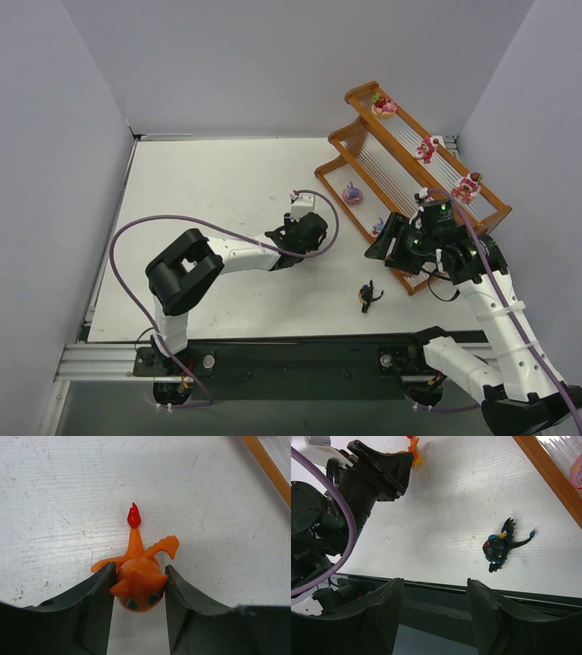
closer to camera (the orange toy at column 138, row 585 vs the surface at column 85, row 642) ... The surface at column 85, row 642
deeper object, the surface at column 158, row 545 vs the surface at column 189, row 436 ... The surface at column 189, row 436
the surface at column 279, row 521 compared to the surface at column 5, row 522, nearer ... The surface at column 5, row 522
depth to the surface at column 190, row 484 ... 19.6 centimeters
